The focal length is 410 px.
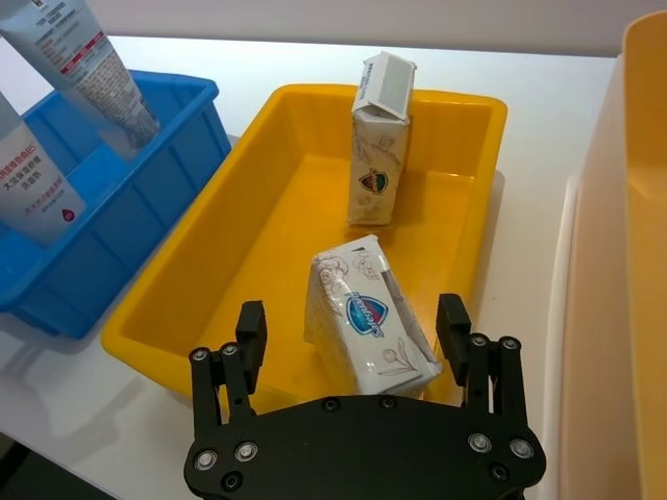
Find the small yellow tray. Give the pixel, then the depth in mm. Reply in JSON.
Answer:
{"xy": [210, 245], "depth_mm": 277}

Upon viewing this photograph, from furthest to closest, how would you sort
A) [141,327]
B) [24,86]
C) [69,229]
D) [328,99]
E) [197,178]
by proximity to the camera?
[24,86], [197,178], [328,99], [69,229], [141,327]

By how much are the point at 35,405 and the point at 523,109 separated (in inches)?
18.16

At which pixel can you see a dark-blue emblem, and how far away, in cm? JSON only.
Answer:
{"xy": [365, 314], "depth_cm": 16.3}

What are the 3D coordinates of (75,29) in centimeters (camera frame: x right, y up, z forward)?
(-17.9, 15.1, 27.9)

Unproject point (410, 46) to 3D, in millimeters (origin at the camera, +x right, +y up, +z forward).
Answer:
(88, 238, 477)

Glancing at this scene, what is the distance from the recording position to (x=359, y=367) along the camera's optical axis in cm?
14.7

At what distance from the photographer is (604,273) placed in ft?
0.574

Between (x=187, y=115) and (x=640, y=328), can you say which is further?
(x=187, y=115)

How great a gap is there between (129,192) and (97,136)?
172 mm

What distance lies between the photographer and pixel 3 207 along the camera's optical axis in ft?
0.921

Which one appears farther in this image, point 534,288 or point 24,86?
point 24,86

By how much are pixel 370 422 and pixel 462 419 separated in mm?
26

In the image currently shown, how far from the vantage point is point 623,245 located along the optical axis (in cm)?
15.2

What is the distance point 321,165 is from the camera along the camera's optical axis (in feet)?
1.209

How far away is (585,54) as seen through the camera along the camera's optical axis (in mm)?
417

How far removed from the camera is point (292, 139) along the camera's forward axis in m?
0.355

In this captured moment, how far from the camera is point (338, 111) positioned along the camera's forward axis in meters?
0.326

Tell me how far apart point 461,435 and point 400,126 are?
0.178m
